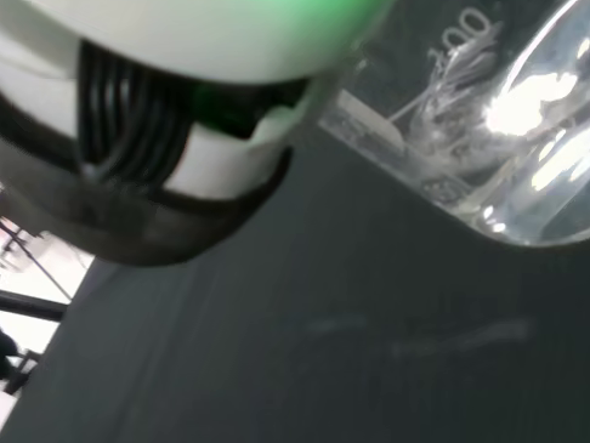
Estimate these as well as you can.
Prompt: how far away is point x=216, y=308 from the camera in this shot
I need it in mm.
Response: about 415mm

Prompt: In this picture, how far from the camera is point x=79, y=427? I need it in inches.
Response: about 18.3in

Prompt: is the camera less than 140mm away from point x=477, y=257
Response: no

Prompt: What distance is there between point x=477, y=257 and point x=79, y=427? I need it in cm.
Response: about 30.9cm

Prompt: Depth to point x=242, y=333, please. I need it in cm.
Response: about 37.0cm

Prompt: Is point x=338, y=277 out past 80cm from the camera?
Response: no

